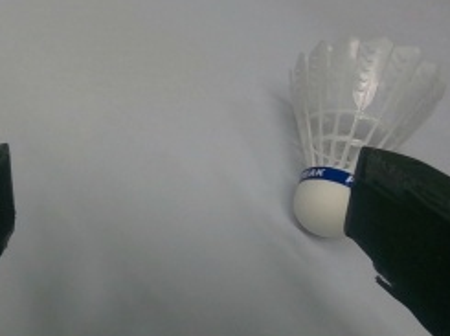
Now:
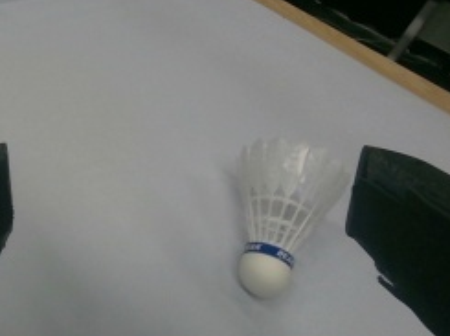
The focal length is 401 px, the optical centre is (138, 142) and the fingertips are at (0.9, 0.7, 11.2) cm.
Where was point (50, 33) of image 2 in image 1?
out of view
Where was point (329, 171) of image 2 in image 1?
[419, 77]
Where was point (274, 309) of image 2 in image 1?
[336, 249]
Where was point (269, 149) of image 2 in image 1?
[334, 52]
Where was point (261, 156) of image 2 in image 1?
[324, 62]
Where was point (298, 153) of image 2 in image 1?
[376, 54]
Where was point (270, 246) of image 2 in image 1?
[337, 171]
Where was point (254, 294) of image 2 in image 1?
[313, 233]
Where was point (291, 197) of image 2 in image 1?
[365, 110]
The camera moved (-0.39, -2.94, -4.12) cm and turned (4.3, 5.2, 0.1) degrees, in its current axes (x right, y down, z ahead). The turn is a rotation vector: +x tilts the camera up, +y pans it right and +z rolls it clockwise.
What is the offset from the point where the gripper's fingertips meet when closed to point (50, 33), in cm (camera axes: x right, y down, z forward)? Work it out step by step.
In image 1: out of view, so can't triangulate
Depth ≈ 34.6 cm
Right of the camera = (x - centre x) · depth / focal length = (50 - 138) · 34.6 / 401 = -7.6 cm
Down from the camera = (y - centre y) · depth / focal length = (33 - 142) · 34.6 / 401 = -9.4 cm
Offset = (right, down, depth) - fingertips = (-7.6, -9.4, 34.6) - (0.9, 0.7, 11.2) = (-8.5, -10.1, 23.4) cm
Between the fingers? no
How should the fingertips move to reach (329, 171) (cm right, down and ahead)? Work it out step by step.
In image 1: (419, 77)
Lens distortion: small
Without the rotation = (419, 77) rotated by (-4.3, -5.2, -0.1) degrees = (366, 110)
Shift in y = 110 - 171 = -61 px
Pixels from centre = 110 - 142 = -32 px
Depth = (focal length · move down - pixels from centre · move ahead) / shift = (401 · (-2.94) - (-32) · (-4.12)) / (-61) = (-1178.94 - 131.84) / (-61) = -1310.78 / (-61) = 21.5 cm
Right of the camera = (x - centre x) · depth / focal length = (329 - 138) · 21.5 / 401 = 10.2 cm
Down from the camera = (y - centre y) · depth / focal length = (171 - 142) · 21.5 / 401 = 1.6 cm
Offset = (right, down, depth) - fingertips = (10.2, 1.6, 21.5) - (0.9, 0.7, 11.2) = (9.3, 0.9, 10.3) cm
Between the fingers? no
